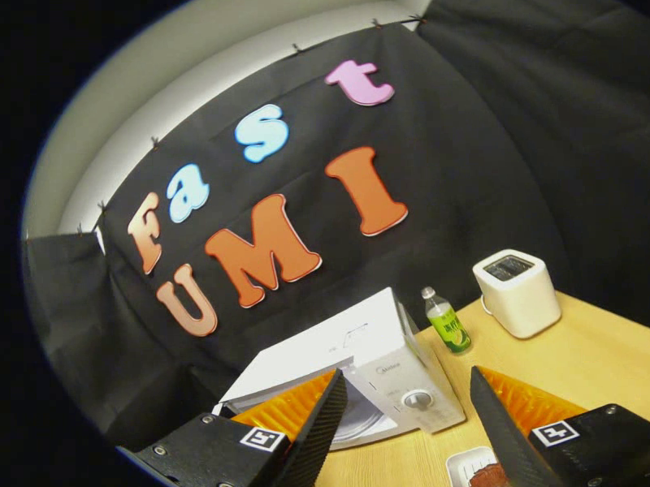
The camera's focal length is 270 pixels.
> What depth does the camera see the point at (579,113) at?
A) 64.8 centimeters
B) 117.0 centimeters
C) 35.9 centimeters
C
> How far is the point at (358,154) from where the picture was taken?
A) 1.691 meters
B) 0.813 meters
B
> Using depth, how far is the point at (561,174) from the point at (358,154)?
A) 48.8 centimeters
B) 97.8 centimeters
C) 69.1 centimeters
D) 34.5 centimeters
C
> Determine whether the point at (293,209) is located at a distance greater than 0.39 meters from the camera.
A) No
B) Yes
B
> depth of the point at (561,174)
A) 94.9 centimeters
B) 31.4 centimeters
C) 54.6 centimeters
C
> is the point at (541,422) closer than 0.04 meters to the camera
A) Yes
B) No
B
